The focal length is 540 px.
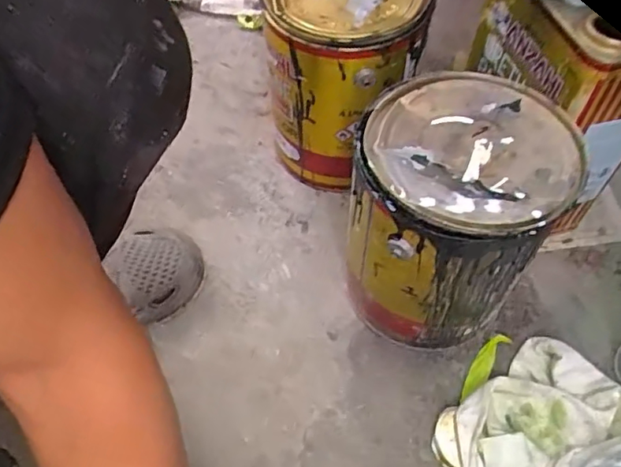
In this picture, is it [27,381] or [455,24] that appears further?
[455,24]

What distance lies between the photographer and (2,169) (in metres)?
0.19

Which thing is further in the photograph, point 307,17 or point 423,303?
point 307,17

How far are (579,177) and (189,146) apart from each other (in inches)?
18.23

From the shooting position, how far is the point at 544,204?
353mm

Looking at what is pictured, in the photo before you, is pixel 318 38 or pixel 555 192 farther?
pixel 318 38

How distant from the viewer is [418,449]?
0.47 metres

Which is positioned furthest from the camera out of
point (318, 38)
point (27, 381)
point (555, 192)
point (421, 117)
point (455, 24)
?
point (455, 24)

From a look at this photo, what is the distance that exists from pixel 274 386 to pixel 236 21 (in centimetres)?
53.4

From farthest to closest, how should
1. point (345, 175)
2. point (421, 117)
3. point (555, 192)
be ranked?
point (345, 175), point (421, 117), point (555, 192)

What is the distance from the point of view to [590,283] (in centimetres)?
54.7

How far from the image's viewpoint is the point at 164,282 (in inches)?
20.96

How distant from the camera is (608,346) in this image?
0.52 metres

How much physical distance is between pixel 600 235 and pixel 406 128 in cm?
31.2

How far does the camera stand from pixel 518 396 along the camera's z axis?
485 millimetres

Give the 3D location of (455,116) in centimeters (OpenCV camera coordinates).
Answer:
(10.8, -8.7, 40.6)

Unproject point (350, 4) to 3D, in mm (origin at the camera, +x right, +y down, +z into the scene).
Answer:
(35, -204, 485)

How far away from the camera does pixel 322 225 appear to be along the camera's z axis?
0.60 meters

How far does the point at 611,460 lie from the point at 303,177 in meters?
0.40

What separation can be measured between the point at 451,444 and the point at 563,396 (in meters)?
0.11

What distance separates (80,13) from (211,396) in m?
0.38

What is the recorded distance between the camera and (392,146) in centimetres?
39.7

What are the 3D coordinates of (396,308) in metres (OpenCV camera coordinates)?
(0.075, 0.066, 0.477)
